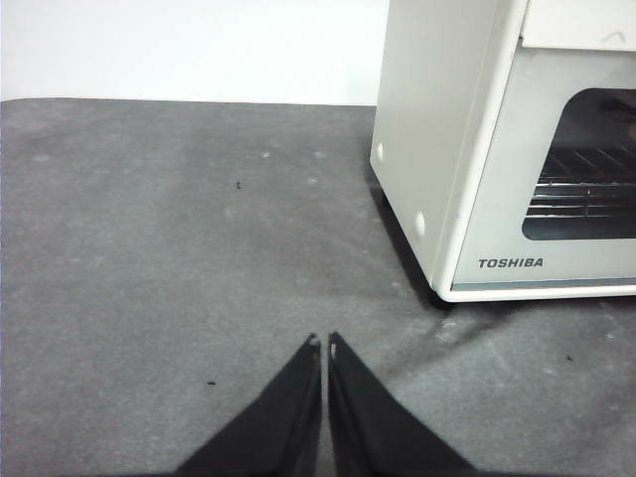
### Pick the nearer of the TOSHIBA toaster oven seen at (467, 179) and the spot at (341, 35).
The TOSHIBA toaster oven seen at (467, 179) is nearer the lens.

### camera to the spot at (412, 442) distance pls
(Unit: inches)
Maybe 2.8 in.

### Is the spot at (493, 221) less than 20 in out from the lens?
Yes.

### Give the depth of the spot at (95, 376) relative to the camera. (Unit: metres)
Approximately 0.251 m.

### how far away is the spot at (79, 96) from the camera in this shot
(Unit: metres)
The spot at (79, 96) sits about 0.649 m away.

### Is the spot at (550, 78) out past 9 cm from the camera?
Yes.

